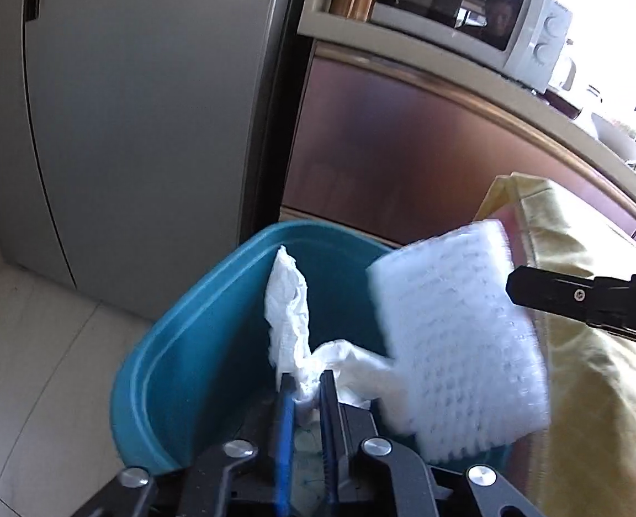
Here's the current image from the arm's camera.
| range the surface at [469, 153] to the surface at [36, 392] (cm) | 116.2 |
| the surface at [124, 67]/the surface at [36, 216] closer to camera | surface at [124, 67] |
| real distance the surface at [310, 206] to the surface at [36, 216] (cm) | 72.3 |
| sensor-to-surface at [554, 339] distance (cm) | 16.8 |
